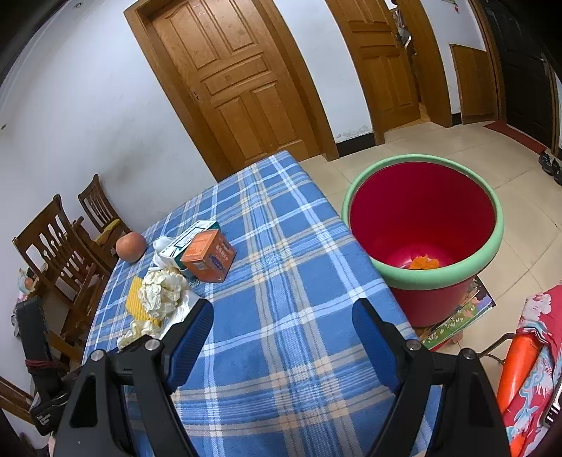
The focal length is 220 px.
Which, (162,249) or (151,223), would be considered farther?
(151,223)

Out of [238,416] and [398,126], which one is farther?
[398,126]

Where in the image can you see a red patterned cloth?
(542,317)

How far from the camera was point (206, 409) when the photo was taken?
143 millimetres

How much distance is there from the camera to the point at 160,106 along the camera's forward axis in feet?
3.755

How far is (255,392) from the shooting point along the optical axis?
145mm

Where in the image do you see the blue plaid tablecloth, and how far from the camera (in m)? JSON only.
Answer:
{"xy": [281, 246], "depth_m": 0.255}

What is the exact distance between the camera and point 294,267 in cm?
22.4

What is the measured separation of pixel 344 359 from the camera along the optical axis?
14.0 cm

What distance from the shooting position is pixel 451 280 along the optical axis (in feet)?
0.537

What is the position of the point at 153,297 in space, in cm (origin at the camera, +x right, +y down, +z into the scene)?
(-12.8, 5.3, 18.4)

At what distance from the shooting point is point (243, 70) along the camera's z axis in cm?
124.9

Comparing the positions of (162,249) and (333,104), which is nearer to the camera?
(162,249)

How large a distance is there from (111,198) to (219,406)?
6.929 ft

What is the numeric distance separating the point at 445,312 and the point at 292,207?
1.054 ft

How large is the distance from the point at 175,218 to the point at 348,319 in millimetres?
461

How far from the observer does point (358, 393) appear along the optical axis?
0.385 feet

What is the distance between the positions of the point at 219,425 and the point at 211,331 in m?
0.101

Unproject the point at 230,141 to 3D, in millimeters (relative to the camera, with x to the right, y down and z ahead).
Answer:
(-430, -868, 1639)
